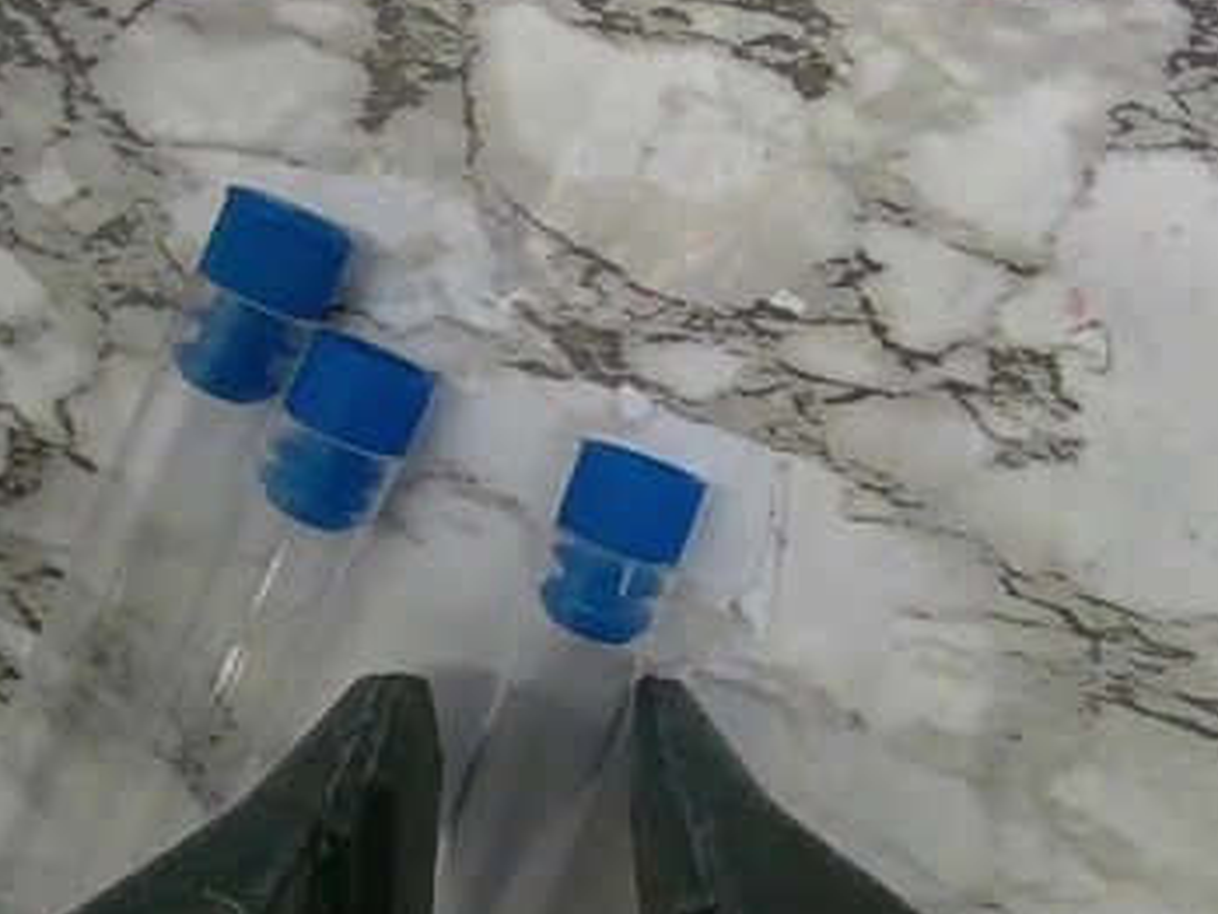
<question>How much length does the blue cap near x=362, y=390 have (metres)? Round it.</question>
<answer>0.02 m.</answer>
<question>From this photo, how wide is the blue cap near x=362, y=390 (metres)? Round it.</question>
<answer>0.01 m.</answer>
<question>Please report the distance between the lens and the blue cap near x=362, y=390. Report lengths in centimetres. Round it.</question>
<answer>14 cm.</answer>
